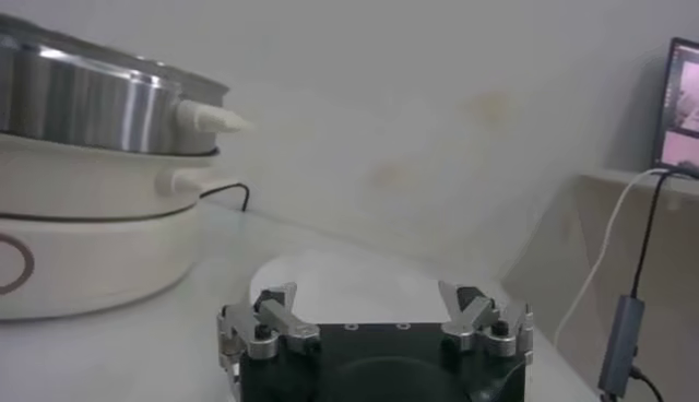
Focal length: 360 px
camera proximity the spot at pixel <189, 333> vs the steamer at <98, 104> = steamer at <98, 104>
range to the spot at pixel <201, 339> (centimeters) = 32.1
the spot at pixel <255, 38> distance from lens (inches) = 26.1
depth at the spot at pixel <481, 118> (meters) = 0.677
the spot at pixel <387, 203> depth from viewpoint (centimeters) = 71.1
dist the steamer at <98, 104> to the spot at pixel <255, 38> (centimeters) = 47.1
